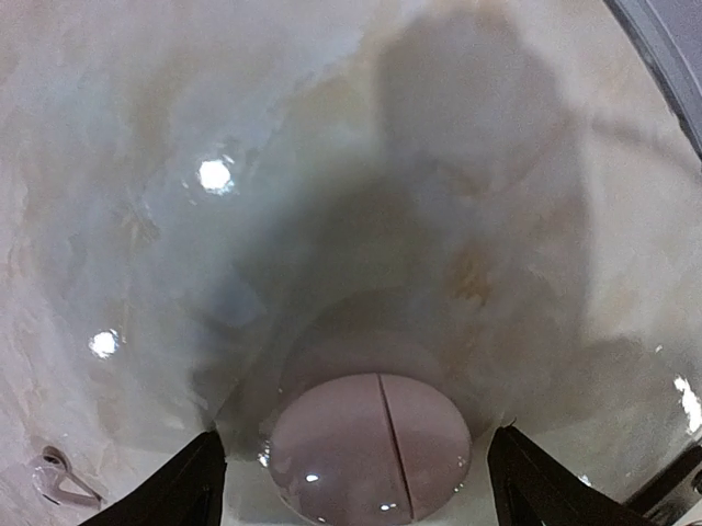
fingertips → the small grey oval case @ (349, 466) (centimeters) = 2
